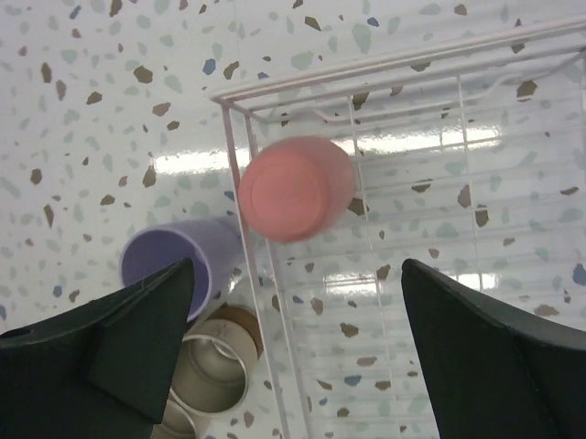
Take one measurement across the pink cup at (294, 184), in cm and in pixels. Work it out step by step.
Actual size ≈ 5.7 cm
Endpoints: (275, 142), (318, 233)
Apparent size = √((318 − 275)² + (233 − 142)²) = 101 px
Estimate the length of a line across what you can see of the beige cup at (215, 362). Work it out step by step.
Actual size ≈ 8.5 cm
Endpoints: (201, 414), (228, 320)
Apparent size = √((228 − 201)² + (414 − 320)²) = 98 px
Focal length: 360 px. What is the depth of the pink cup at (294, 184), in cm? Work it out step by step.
Depth = focal length × actual size / apparent size = 360 × 5.7 / 101 = 20.3 cm
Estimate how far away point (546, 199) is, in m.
0.317
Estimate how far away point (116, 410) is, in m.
0.087
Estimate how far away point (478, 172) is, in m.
0.323
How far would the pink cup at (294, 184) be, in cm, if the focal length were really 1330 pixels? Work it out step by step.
Depth = focal length × actual size / apparent size = 1330 × 5.7 / 101 = 75.1 cm
